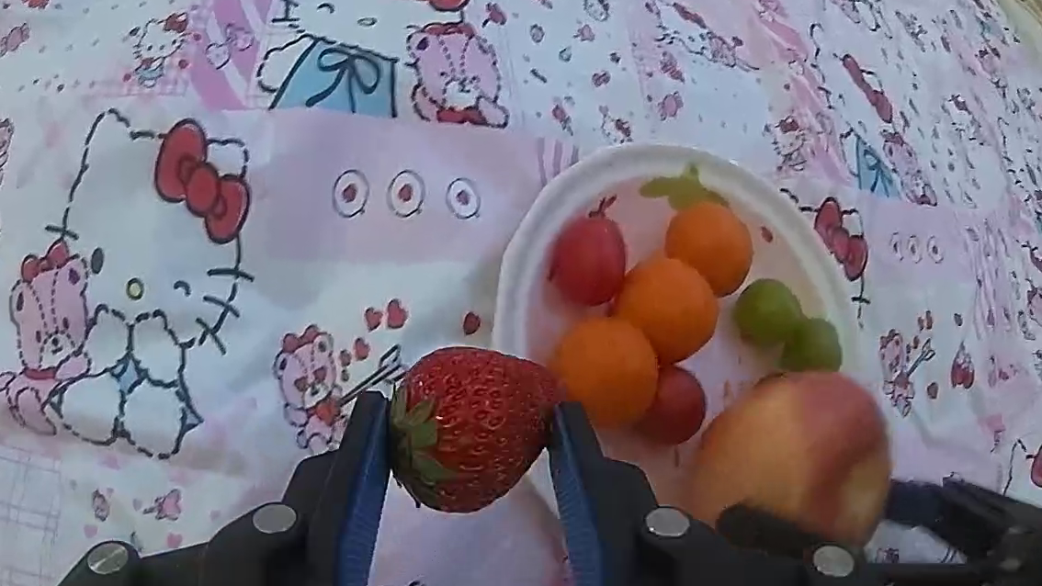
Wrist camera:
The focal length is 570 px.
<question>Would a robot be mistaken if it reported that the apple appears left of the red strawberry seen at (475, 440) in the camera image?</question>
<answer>yes</answer>
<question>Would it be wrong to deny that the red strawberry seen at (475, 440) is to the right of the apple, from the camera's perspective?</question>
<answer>no</answer>
